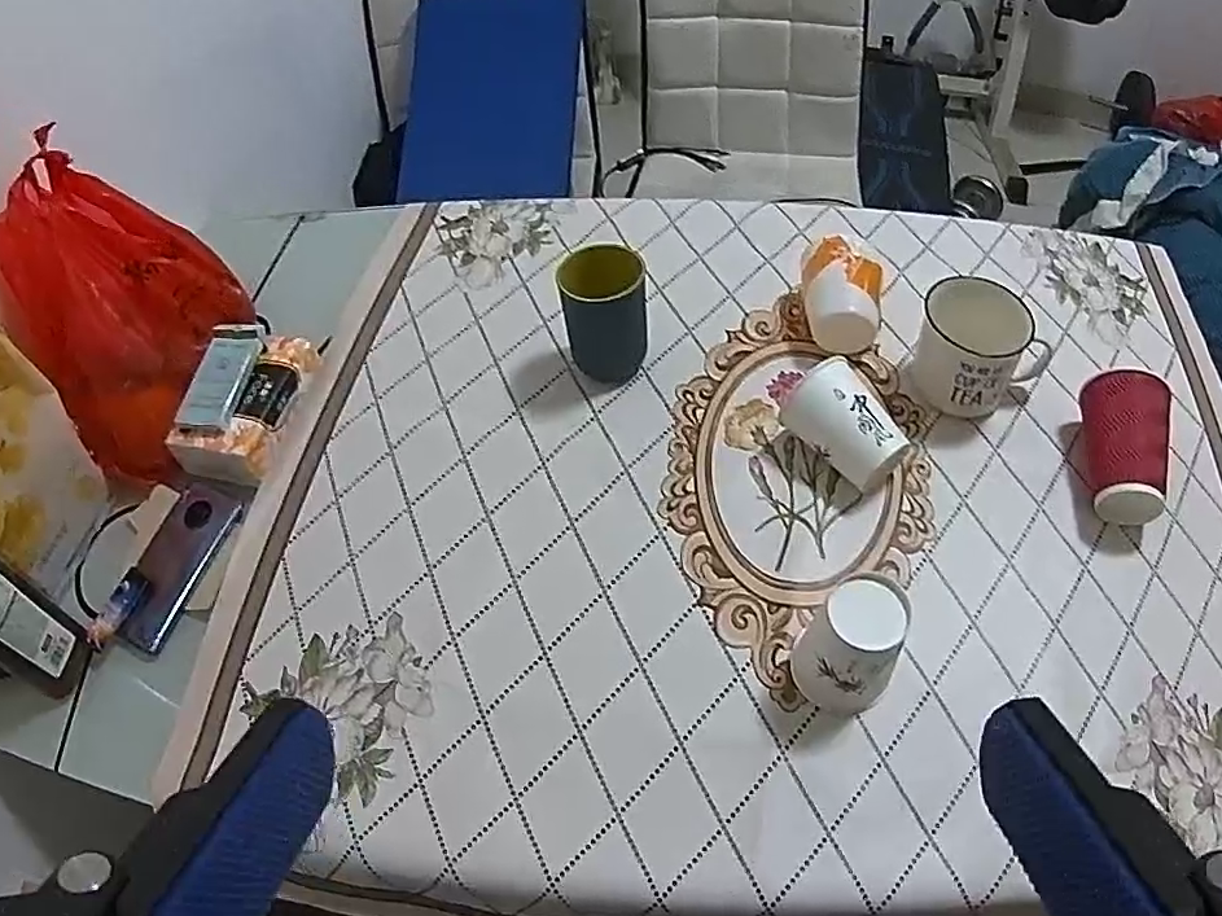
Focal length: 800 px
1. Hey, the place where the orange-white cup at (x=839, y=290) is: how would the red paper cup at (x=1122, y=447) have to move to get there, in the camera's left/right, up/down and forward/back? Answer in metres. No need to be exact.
0.21 left; 0.13 up; 0.10 forward
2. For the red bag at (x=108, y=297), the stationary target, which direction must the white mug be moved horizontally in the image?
left
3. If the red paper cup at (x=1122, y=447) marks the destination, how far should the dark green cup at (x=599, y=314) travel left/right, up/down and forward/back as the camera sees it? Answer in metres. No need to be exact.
0.41 right; 0.10 down; 0.06 back
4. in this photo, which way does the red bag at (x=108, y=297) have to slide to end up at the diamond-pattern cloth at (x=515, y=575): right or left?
right
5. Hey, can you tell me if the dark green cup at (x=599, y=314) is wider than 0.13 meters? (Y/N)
N
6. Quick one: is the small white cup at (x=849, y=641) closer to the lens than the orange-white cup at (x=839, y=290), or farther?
closer
